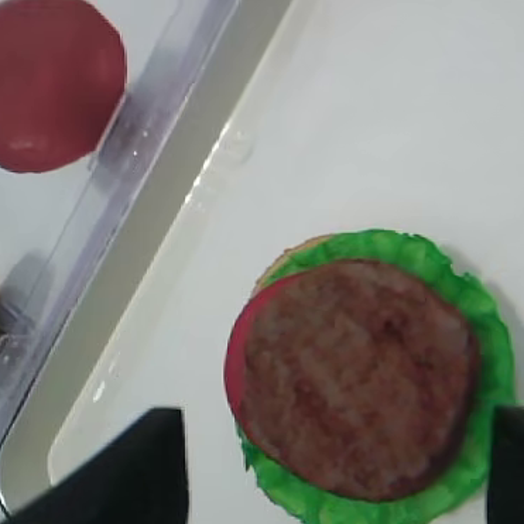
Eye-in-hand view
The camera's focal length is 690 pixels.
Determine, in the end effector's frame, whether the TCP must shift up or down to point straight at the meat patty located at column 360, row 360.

down

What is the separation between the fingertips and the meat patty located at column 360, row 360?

approximately 12.7 centimeters

